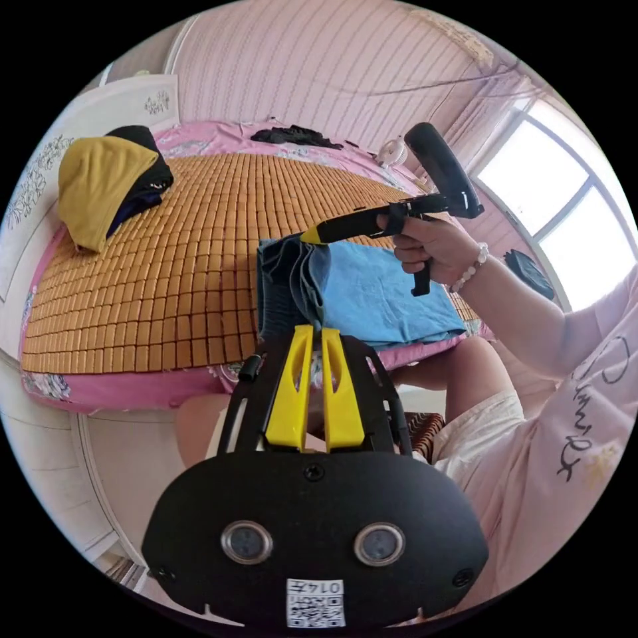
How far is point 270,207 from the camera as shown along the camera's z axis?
18.45 inches

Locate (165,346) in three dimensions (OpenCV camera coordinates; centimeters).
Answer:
(-25.8, 3.5, 24.6)

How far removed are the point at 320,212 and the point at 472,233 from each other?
2.109m

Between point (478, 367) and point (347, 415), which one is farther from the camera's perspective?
point (478, 367)

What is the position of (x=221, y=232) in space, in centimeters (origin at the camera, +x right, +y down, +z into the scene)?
(-23.4, -21.7, 37.2)

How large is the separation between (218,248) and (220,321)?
0.175m

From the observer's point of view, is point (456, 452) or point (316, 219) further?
point (316, 219)

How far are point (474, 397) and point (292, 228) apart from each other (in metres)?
0.638

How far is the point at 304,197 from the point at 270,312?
0.497 metres

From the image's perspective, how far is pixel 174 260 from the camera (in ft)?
1.014

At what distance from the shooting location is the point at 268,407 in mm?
70

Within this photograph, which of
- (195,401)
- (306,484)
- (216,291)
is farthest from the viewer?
(216,291)

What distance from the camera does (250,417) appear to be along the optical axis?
6.5 centimetres

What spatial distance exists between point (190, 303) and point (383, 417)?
34.8 centimetres

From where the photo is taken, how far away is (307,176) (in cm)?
64.8

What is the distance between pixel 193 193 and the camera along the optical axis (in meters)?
0.411

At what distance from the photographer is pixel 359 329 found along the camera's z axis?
379 millimetres

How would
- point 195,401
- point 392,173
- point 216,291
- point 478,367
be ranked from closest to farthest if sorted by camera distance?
point 195,401
point 216,291
point 478,367
point 392,173

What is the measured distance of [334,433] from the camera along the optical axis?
0.204ft

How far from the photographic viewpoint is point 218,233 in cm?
36.7

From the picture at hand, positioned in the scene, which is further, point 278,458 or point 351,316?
point 351,316

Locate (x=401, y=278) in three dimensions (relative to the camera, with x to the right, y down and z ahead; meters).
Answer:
(0.228, -0.134, 0.499)

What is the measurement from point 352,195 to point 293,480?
2.924ft
